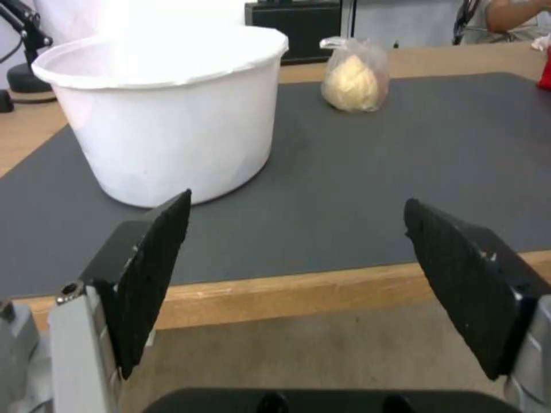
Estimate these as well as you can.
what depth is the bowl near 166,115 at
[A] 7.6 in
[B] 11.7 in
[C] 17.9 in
[A] 7.6 in
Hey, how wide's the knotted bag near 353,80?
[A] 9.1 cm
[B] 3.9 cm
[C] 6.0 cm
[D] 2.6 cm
[A] 9.1 cm
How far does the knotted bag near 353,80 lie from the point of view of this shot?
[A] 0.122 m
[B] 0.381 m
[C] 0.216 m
[B] 0.381 m
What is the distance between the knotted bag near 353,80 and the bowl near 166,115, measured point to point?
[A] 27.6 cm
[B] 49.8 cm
[A] 27.6 cm
